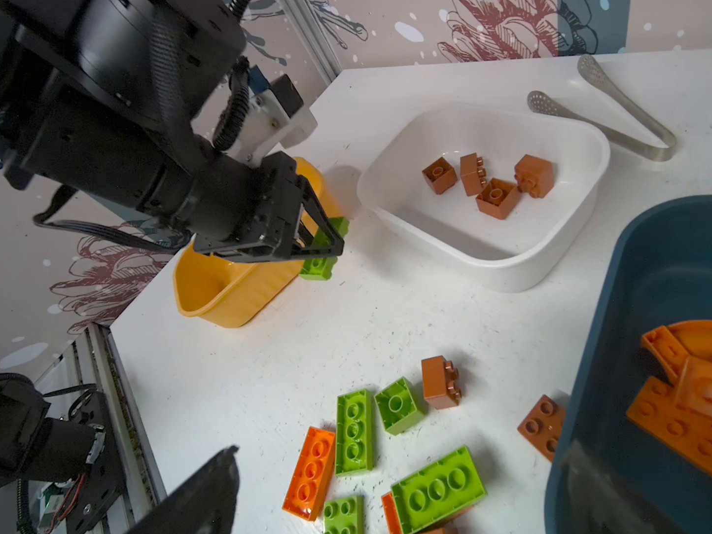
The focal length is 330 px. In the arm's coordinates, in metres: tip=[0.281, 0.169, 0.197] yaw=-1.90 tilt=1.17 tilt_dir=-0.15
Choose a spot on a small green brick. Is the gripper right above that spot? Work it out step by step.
Small green brick: pixel (401, 414)
Going straight down, the gripper lands at: (510, 515)
Error right in the picture ~ -0.074 m
Error up in the picture ~ 0.068 m
Picture right, in the arm's axes = (cos(yaw), sin(yaw)) = (cos(-1.90), sin(-1.90)) = (-0.323, -0.946)
Picture up, in the arm's axes = (-sin(yaw), cos(yaw)) = (0.946, -0.323)
Move = error right * picture right + error up * picture up = -0.074 * (-0.323, -0.946) + 0.068 * (0.946, -0.323) = (0.088, 0.048) m
Goal = tip + move = (0.281, 0.169) + (0.088, 0.048) = (0.369, 0.217) m
Length of the move = sqrt(0.088**2 + 0.048**2) = 0.100 m
Lined up (within 0.02 m)? 0.100 >= 0.02, so no
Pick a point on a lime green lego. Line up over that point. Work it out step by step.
Lime green lego: pixel (443, 488)
Going straight down, the gripper lands at: (510, 515)
Error right in the picture ~ -0.039 m
Error up in the picture ~ 0.014 m
Picture right, in the arm's axes = (cos(yaw), sin(yaw)) = (cos(-1.90), sin(-1.90)) = (-0.323, -0.946)
Picture up, in the arm's axes = (-sin(yaw), cos(yaw)) = (0.946, -0.323)
Move = error right * picture right + error up * picture up = -0.039 * (-0.323, -0.946) + 0.014 * (0.946, -0.323) = (0.026, 0.032) m
Goal = tip + move = (0.281, 0.169) + (0.026, 0.032) = (0.307, 0.201) m
Length of the move = sqrt(0.026**2 + 0.032**2) = 0.041 m
Lined up before moving (within 0.02 m)? 0.041 >= 0.02, so no
